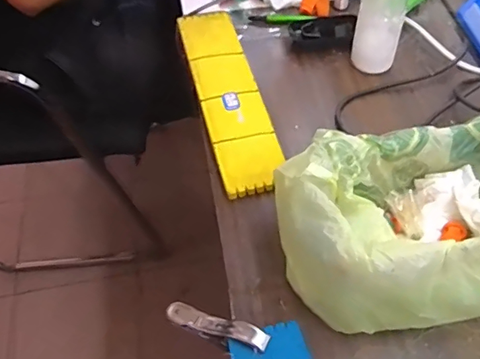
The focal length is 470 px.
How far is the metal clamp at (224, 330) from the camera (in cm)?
46.9
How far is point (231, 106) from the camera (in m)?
0.65
